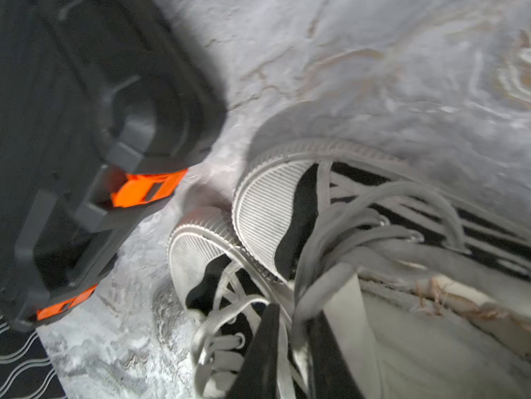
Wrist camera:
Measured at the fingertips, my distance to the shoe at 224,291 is 12 cm.
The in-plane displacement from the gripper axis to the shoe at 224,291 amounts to 6 cm to the left and 7 cm down.
